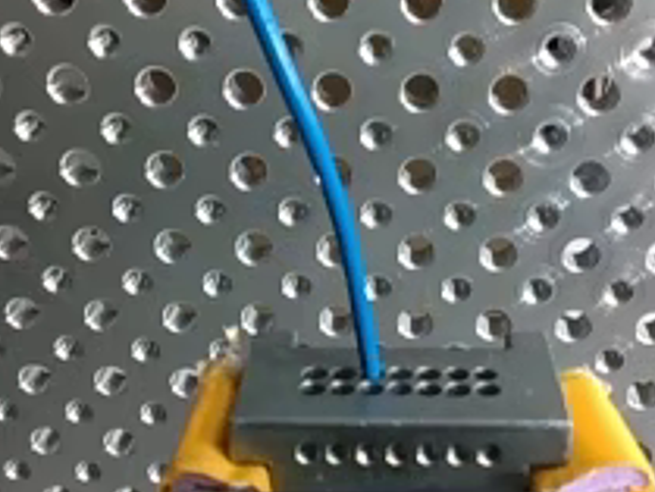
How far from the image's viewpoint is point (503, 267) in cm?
23.1

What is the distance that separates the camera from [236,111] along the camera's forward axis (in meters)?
0.218

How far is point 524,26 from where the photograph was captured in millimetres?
204

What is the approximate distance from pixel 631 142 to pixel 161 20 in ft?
0.361

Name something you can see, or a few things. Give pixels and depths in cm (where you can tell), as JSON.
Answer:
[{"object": "blue cable", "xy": [299, 108]}, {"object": "grey connector", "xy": [402, 408], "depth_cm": 11.4}]

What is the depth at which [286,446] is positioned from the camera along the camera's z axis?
4.49 inches

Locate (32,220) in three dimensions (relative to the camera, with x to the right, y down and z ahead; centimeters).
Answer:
(-7.1, -0.6, 23.5)

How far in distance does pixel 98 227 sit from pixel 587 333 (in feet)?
0.409

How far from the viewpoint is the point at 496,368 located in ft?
0.395

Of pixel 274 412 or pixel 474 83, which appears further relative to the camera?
pixel 474 83

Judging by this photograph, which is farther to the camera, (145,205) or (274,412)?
(145,205)

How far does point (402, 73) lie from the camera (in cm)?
21.1

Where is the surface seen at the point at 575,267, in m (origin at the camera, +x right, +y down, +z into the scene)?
(0.061, 0.005, 0.229)

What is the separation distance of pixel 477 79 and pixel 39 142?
103 mm

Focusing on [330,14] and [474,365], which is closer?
[474,365]

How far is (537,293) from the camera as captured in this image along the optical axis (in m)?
0.235

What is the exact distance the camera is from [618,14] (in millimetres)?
203

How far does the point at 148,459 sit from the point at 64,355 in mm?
38
